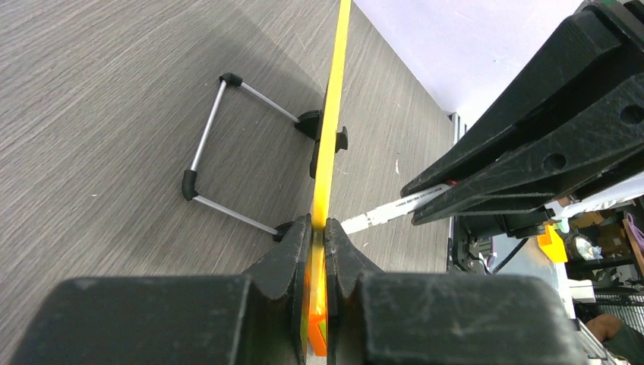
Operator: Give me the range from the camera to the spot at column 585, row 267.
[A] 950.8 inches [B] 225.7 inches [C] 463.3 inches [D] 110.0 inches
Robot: D
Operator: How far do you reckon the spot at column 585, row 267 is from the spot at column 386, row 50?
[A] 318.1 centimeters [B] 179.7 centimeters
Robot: A
